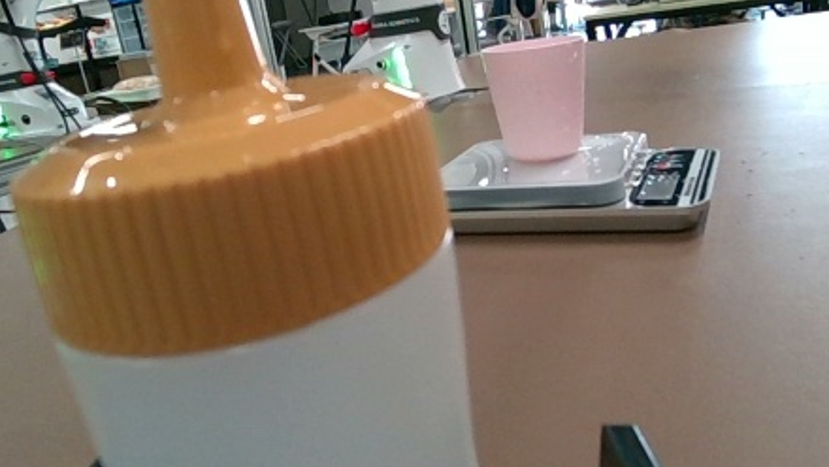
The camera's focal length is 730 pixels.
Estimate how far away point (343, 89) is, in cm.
8.9
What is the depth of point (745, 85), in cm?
89.6
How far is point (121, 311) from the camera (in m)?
0.076
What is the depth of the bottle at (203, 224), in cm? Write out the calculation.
True size ≈ 4.8 cm
Opposite edges: (28, 259), (439, 179)
Apparent size = √((439 − 28)² + (259 − 179)²) = 419 px
Depth = focal length × true size ÷ apparent size = 730 × 4.8 ÷ 419 = 8.4 cm
